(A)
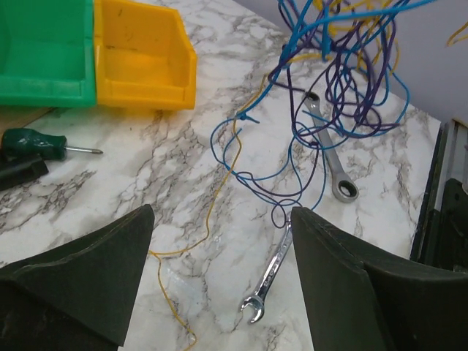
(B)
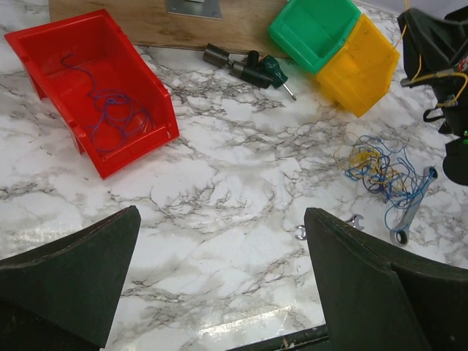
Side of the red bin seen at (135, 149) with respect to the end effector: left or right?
left
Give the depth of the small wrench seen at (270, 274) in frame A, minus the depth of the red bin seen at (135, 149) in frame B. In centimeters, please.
-5.3 centimeters
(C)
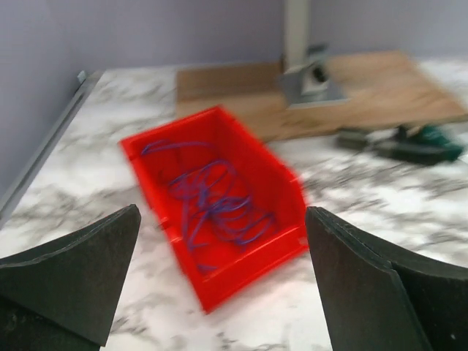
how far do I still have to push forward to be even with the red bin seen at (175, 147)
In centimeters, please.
15.2 centimeters
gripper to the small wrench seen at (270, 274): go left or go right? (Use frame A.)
right
